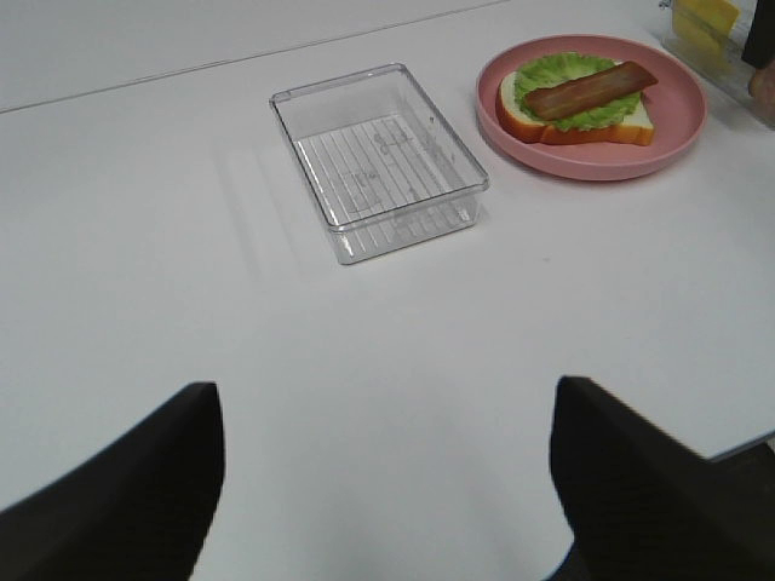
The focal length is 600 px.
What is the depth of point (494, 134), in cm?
55.2
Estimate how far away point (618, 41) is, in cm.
61.6
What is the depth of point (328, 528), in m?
0.343
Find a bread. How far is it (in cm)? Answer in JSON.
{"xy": [636, 127], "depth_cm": 53.8}
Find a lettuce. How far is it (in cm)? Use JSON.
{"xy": [552, 69], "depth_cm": 59.1}
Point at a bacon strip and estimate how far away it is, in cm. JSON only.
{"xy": [572, 97], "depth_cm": 55.5}
